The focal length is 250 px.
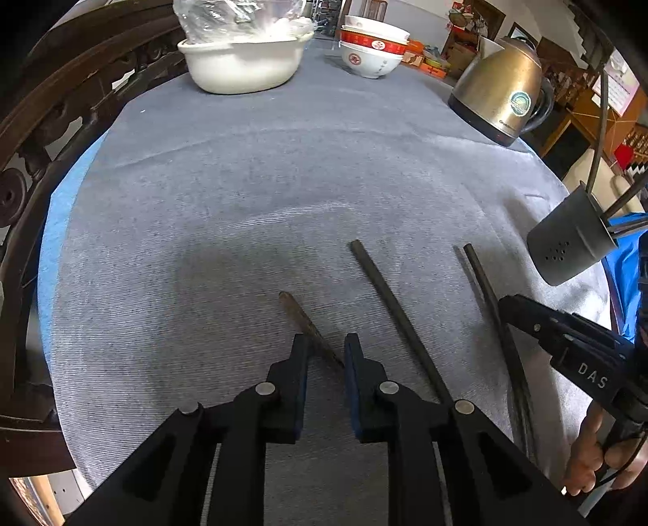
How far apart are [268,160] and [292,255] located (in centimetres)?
9.5

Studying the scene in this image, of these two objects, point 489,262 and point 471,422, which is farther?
point 489,262

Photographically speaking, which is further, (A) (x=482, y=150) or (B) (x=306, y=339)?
(A) (x=482, y=150)

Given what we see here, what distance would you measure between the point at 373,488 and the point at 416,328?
0.331ft

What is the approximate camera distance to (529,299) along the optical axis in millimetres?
136

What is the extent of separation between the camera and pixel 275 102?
237 millimetres

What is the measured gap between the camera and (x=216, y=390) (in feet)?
0.364

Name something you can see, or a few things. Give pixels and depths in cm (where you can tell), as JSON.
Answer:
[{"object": "grey perforated holder", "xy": [571, 247]}, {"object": "black chopstick", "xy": [389, 299], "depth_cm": 14.9}, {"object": "plastic bag", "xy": [226, 19]}, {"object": "brown chopstick", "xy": [308, 323], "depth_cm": 13.6}, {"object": "gold kettle", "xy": [502, 97]}]

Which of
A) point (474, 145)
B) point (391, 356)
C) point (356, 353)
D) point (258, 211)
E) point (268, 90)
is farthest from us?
point (474, 145)

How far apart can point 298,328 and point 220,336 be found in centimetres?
4.3

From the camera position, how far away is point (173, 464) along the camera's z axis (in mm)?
40

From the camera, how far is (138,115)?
0.658ft

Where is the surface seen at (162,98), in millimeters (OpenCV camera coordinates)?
(-225, -250, 223)

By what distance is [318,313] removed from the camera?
139 millimetres

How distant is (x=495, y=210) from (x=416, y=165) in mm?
103

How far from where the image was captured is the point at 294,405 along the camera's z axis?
7.1 centimetres

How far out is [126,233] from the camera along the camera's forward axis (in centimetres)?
13.7

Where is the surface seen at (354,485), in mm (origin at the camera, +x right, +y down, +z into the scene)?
(16, 110, 97)
